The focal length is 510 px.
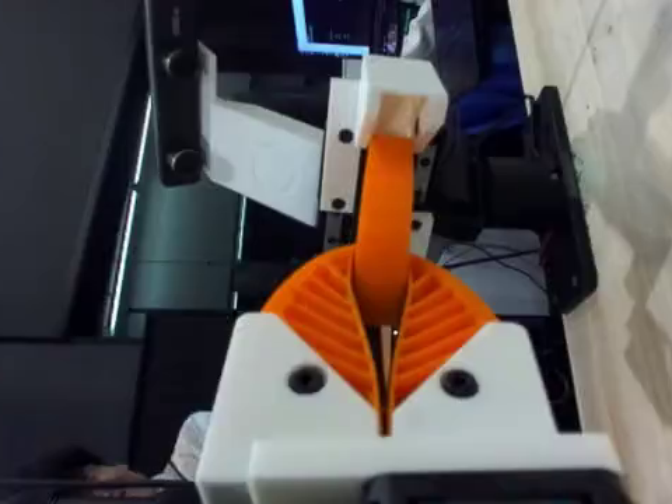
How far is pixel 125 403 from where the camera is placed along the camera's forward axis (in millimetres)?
2102

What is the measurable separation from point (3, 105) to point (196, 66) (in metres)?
3.00

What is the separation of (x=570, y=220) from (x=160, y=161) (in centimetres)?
30.2

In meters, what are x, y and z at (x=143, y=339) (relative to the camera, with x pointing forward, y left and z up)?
(2.007, 0.732, -0.334)

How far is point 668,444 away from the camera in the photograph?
0.928 ft

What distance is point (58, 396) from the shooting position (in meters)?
2.10

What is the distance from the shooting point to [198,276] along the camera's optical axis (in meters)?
3.85

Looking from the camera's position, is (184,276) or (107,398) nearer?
(107,398)

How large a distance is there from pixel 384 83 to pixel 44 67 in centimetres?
323.8

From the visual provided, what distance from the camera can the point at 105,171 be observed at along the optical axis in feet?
8.72

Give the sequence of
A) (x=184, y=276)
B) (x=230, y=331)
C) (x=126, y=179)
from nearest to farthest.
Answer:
(x=230, y=331), (x=126, y=179), (x=184, y=276)

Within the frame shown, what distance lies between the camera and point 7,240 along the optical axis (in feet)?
8.00

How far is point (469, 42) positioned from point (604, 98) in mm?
508

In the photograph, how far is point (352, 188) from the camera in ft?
0.92

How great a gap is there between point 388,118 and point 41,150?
2.89m

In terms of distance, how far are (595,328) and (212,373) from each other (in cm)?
177.6

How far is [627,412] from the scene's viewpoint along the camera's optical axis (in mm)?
326

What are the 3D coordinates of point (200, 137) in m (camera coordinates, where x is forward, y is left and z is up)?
(0.339, 0.088, 0.075)

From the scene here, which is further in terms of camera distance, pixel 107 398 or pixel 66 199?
pixel 66 199

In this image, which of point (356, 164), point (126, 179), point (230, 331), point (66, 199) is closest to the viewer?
point (356, 164)

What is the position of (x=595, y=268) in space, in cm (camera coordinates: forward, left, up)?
(36.9, -19.2, -1.2)

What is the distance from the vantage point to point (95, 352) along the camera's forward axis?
2.18 meters

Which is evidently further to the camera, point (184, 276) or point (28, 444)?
point (184, 276)
